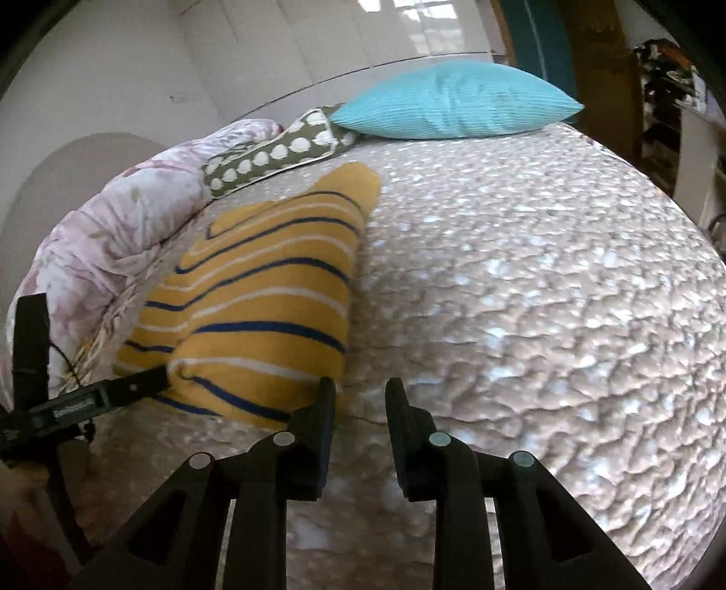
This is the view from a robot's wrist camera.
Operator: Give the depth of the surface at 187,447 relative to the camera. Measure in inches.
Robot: 6.3 in
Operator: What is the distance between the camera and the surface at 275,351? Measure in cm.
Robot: 13.9 cm
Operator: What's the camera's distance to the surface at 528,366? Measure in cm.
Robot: 13.0 cm
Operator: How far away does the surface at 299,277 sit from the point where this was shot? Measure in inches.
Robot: 6.1 in
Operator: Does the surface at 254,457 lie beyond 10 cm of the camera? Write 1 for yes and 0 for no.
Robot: 0
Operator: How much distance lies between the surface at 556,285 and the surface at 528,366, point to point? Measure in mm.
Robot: 69 mm
